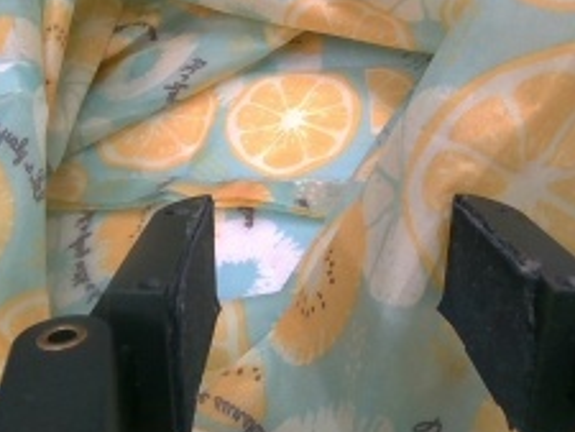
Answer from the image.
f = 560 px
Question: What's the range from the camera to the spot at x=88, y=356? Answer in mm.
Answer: It's 66 millimeters away.

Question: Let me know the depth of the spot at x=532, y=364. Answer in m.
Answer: The camera is 0.074 meters from the spot at x=532, y=364.

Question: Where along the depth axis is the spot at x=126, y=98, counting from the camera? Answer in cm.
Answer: The camera is 21.9 centimeters from the spot at x=126, y=98.

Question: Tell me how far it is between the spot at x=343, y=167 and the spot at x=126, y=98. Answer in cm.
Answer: They're about 9.2 centimeters apart.

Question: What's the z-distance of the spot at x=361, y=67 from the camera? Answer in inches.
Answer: 8.2 inches or so.

